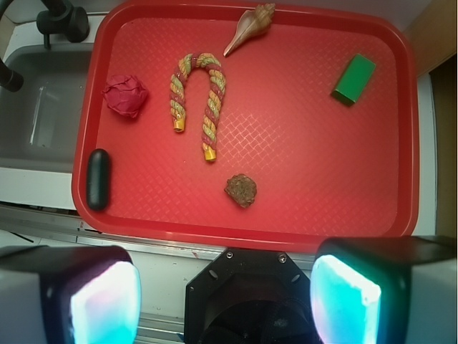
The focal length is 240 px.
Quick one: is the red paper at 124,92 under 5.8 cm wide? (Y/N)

Y

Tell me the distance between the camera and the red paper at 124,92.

26.3 cm

